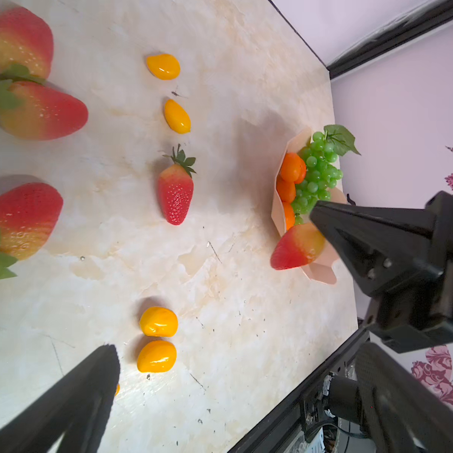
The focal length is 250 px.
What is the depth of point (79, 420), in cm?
8.1
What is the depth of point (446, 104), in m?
0.645
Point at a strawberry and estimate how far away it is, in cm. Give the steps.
Location: (174, 187)
Endpoints: (157, 182), (193, 186)
Size in the image = √((193 - 157)² + (186 - 182)²) = 36 px
Real size ≈ 3.7 cm
Distance = focal length × real size / size in the image = 250 × 3.7 / 36 = 25.7 cm
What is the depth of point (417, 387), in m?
0.069
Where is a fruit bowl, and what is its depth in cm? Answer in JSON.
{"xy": [320, 272], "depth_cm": 43.9}
